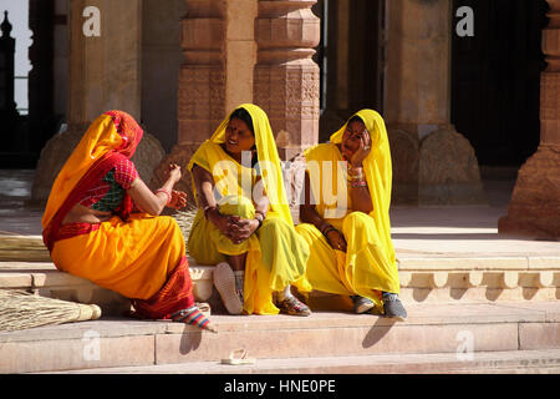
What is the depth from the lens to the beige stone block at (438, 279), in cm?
1300.8
